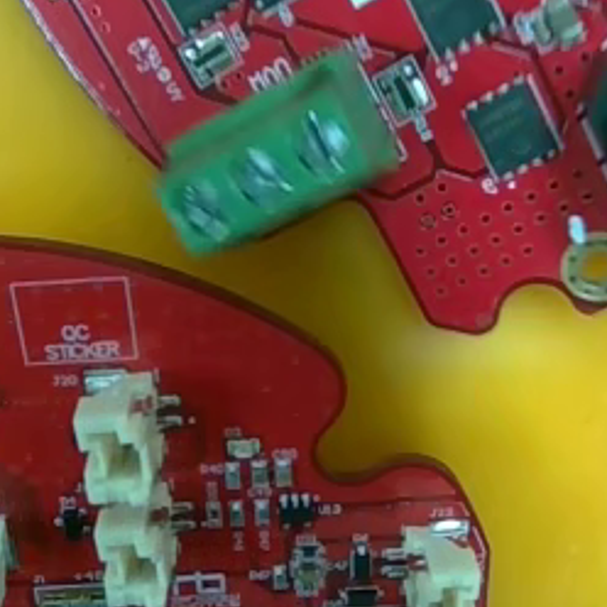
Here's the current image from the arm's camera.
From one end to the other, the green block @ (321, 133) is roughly 17 mm.
